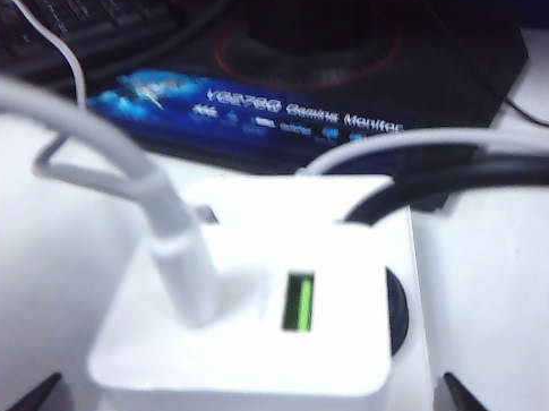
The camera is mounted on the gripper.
(1) With fingertips that can travel 0.06m in a straight line, would the gripper fail to reach the charger? (Y/N)
Solution: N
(2) In the camera frame, which vertical direction should the end effector take to move toward the green-lit port: up or down?
Solution: up
